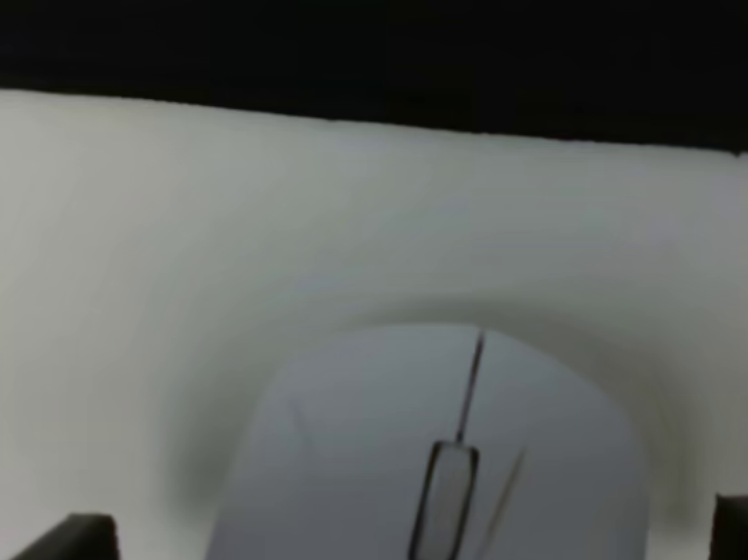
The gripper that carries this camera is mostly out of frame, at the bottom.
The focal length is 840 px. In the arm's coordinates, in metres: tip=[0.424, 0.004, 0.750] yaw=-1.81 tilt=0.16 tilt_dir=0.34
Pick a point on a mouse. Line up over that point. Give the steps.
Mouse: pixel (428, 531)
Where the gripper would land: (408, 520)
Error right in the image ≈ 0.002 m
Error up in the image ≈ -0.001 m
Image right, in the arm's axes = (cos(yaw), sin(yaw)) = (cos(-1.81), sin(-1.81)) = (-0.237, -0.972)
Image up, in the arm's axes = (-sin(yaw), cos(yaw)) = (0.972, -0.237)
Move = error right × image right + error up × image up = 0.002 × (-0.237, -0.972) + (-0.001) × (0.972, -0.237) = (-0.001, -0.002) m
New position = tip + move = (0.424, 0.004) + (-0.001, -0.002) = (0.423, 0.002) m
Length of the move = √((-0.001)² + (-0.002)²) = 0.002 m
Already lined up (within 0.02 m)? 0.002 < 0.02, so yes
